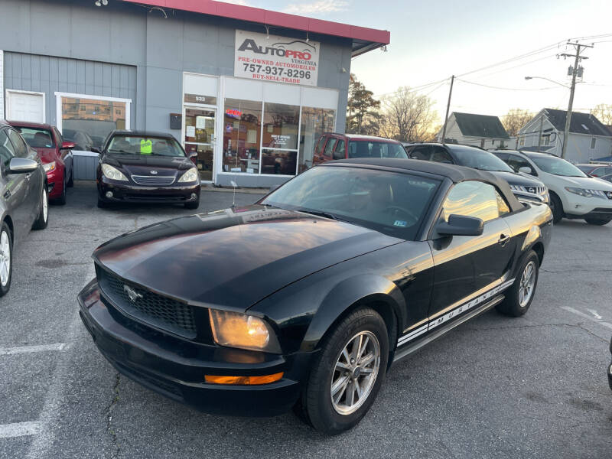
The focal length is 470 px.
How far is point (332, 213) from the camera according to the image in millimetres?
3537

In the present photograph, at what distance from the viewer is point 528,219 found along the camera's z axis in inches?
179

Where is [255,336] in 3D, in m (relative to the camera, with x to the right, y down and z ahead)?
(-0.24, 0.50, 2.21)

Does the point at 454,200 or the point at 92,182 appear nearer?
the point at 454,200

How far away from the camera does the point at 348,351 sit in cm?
258

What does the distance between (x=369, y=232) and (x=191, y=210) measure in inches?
273

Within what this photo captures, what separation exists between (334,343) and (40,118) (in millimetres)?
13225

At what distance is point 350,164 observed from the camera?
4.06m

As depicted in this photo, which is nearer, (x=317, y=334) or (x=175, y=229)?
(x=317, y=334)

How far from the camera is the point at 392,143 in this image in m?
11.1

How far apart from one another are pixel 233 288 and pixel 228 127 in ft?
41.8

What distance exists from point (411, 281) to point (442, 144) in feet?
29.6

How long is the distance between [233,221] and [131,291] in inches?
37.9

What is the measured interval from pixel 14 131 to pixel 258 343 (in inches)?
218

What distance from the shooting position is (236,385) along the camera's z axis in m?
2.19

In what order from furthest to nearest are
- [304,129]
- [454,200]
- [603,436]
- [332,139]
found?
[304,129], [332,139], [454,200], [603,436]

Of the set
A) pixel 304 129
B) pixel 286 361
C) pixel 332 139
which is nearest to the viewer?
pixel 286 361

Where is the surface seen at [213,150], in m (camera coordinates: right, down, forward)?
(-2.80, -2.41, 14.39)

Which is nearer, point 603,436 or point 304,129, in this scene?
point 603,436

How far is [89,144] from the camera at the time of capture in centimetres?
1334

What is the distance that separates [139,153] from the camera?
941 centimetres

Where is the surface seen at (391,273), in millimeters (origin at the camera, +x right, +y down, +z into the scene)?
(498, 257, 2766)

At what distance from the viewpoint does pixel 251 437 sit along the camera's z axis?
8.34 feet
